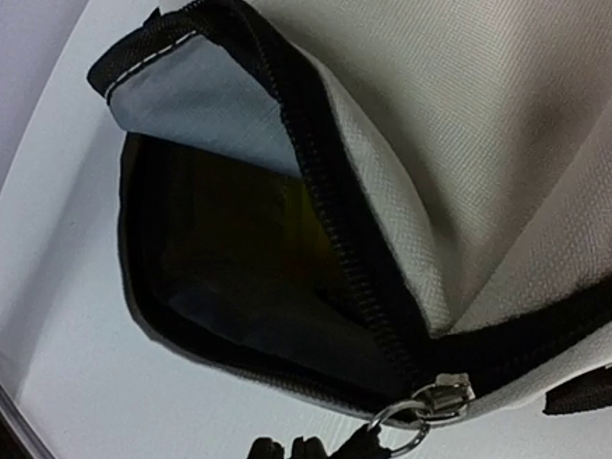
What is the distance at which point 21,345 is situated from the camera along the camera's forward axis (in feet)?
1.249

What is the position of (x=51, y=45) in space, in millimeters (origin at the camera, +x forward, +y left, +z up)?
(486, 301, 216)

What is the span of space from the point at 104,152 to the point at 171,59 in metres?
0.284

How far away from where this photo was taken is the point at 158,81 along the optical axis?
13.3cm

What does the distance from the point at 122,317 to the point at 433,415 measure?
27.2 cm

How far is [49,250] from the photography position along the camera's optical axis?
15.25 inches

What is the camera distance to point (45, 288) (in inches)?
14.91

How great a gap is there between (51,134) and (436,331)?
46.4 centimetres

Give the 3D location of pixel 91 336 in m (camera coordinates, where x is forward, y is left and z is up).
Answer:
(0.332, 0.160, -0.082)

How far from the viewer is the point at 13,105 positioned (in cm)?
47.0

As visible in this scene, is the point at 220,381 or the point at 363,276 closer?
the point at 363,276

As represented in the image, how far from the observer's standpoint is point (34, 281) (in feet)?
1.282

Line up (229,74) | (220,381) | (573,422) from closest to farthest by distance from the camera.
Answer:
1. (229,74)
2. (573,422)
3. (220,381)

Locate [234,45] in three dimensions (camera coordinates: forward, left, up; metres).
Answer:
(0.112, 0.018, 0.045)

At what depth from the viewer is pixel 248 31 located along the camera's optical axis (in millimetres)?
109

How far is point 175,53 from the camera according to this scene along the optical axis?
12.7cm

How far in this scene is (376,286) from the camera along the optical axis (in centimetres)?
9.9

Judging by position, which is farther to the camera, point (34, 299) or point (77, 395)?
point (34, 299)

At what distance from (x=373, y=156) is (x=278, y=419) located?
0.182 metres

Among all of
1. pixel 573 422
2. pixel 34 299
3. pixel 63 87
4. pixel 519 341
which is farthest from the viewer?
pixel 63 87

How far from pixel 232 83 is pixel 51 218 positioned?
35.2 centimetres

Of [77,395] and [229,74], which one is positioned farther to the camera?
[77,395]
